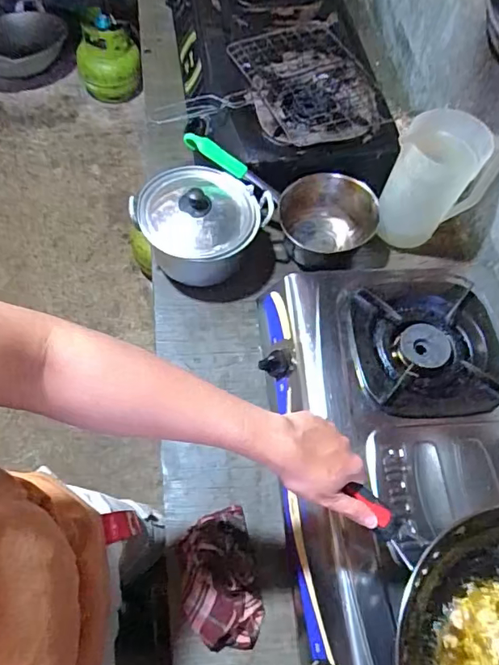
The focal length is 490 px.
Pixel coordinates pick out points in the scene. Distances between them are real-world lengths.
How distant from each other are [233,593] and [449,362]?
454mm

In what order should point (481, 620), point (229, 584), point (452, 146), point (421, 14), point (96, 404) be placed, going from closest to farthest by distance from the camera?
point (96, 404) < point (481, 620) < point (229, 584) < point (452, 146) < point (421, 14)

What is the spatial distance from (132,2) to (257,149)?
133.0 centimetres

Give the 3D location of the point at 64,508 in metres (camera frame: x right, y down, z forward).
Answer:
(-0.206, 0.196, 0.523)

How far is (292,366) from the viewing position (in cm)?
75.8

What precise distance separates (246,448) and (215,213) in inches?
19.33

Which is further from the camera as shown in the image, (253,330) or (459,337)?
(253,330)

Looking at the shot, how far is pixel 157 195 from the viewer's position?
87.6 centimetres

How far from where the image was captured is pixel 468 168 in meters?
0.826

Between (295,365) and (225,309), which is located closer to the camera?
(295,365)

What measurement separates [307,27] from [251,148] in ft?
1.170

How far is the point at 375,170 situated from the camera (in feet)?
3.145

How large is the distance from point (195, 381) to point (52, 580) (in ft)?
0.642

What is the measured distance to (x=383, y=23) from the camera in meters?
1.242

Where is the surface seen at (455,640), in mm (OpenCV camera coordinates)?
(224, 339, 549)

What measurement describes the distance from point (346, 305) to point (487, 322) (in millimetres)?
211

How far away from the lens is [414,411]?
2.334ft

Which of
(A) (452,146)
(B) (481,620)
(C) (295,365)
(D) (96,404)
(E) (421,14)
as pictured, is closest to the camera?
(D) (96,404)

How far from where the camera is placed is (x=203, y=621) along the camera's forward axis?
633 millimetres

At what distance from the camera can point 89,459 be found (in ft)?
4.554

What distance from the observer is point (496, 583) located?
0.582 m

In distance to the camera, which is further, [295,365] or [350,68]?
[350,68]

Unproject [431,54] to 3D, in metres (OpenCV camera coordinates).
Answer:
(0.383, -0.591, 1.113)
